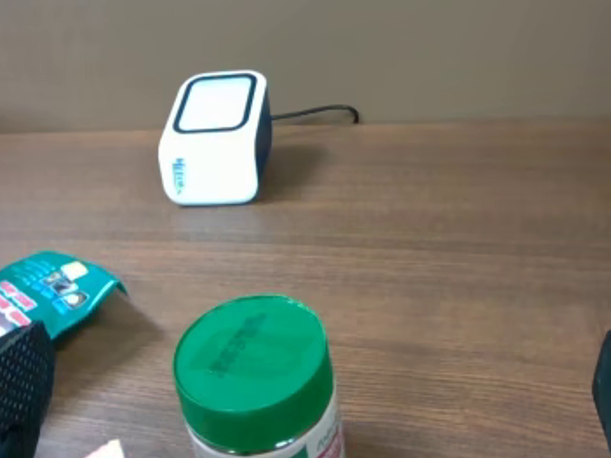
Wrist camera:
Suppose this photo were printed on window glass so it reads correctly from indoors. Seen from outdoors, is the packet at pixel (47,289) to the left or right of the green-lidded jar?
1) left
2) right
2) right
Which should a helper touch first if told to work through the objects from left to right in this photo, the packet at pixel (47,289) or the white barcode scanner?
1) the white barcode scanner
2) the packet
2) the packet
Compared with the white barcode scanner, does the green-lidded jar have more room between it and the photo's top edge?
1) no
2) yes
2) yes
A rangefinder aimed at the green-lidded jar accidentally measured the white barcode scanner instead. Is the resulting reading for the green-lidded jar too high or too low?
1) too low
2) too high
2) too high
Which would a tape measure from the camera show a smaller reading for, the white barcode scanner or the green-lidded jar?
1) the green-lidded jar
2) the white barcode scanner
1) the green-lidded jar
